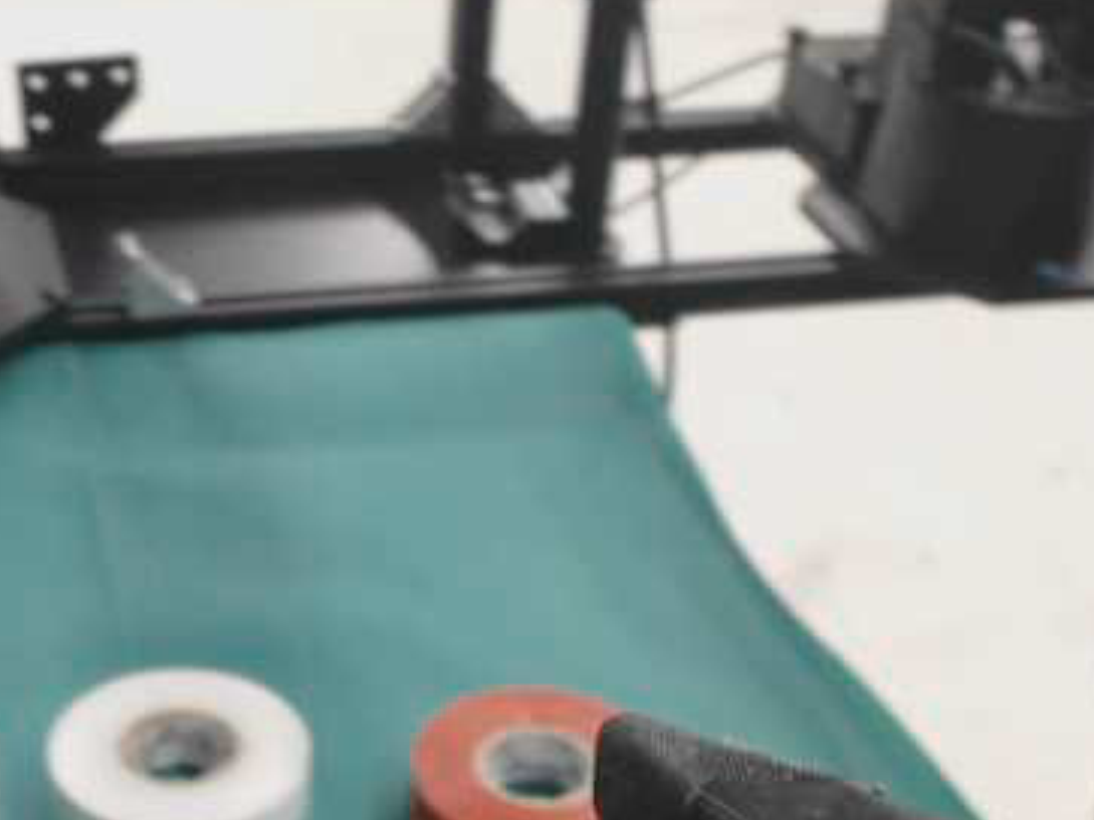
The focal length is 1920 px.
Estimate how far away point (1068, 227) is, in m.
0.839
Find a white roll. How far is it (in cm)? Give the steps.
Location: (182, 767)
Edges: (49, 776), (308, 776)
Apparent span = 308 − 49 = 259 px
Actual span ≈ 7.5 cm
Depth = focal length × actual span / apparent span = 1920 × 7.5 / 259 = 55.6 cm
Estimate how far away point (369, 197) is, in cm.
93.6
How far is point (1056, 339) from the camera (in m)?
2.629
